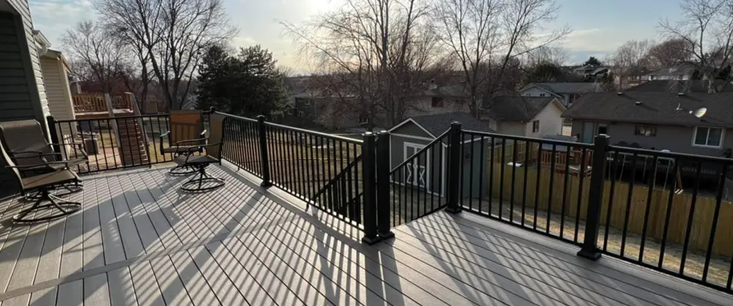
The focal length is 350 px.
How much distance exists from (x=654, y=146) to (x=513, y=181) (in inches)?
669

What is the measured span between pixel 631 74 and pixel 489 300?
144 feet

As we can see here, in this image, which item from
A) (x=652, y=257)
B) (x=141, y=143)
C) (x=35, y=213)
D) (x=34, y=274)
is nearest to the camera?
(x=34, y=274)

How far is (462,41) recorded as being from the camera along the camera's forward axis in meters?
17.6

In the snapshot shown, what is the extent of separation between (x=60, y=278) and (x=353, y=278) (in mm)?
1912

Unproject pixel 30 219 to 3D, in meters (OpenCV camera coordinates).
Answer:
(-3.15, 0.62, 3.41)

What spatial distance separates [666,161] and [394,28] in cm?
1164

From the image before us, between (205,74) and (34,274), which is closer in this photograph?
(34,274)

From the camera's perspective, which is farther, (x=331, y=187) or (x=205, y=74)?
(x=205, y=74)

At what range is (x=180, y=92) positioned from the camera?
82.5 ft

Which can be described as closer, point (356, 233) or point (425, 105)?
point (356, 233)

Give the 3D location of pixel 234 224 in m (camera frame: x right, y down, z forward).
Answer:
(-1.20, 0.65, 3.22)

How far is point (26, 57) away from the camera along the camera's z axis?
4.68 meters

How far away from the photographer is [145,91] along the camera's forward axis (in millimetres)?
23037

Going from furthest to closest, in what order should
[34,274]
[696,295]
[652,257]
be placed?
[652,257]
[34,274]
[696,295]

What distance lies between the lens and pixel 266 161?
14.1 ft

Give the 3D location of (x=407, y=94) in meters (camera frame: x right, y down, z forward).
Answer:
(2.04, -2.86, 16.95)

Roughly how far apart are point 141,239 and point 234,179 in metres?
1.91

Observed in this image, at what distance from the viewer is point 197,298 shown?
2.08m

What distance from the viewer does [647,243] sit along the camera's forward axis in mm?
7742

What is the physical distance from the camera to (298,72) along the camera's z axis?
17915 mm

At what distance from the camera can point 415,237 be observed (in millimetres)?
2846

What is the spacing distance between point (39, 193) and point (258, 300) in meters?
3.64
